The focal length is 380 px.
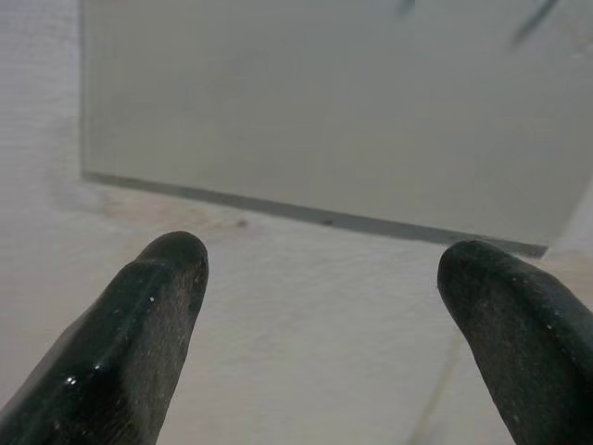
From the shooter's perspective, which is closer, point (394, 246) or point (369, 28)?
point (369, 28)

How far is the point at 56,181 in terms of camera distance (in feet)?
0.721

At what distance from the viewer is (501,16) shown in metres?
0.192

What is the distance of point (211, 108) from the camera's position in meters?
0.204

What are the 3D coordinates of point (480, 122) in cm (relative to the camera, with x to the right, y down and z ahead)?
(10.4, -5.7, 21.5)

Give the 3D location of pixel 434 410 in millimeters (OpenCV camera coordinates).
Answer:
(117, 165, 328)

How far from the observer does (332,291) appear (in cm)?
26.5

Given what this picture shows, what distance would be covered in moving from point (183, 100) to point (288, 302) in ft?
0.488

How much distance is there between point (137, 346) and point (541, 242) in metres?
0.274

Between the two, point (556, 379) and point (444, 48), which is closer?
point (556, 379)

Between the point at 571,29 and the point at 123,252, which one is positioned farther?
the point at 123,252

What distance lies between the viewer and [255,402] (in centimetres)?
31.0

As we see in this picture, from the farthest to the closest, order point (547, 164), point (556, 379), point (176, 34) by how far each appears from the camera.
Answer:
point (547, 164), point (176, 34), point (556, 379)

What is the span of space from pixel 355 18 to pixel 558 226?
190 millimetres

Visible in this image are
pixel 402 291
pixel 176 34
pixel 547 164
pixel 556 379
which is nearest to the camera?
pixel 556 379

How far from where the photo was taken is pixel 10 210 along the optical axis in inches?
8.90

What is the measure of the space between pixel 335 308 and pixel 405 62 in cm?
16.6

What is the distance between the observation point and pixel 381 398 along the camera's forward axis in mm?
317

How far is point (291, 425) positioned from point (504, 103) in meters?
0.296

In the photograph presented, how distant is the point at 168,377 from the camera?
7.6 centimetres

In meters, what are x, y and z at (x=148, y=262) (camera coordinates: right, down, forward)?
(-0.031, 0.008, 0.077)

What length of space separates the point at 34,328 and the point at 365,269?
23.7 cm

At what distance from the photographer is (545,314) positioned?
65 millimetres
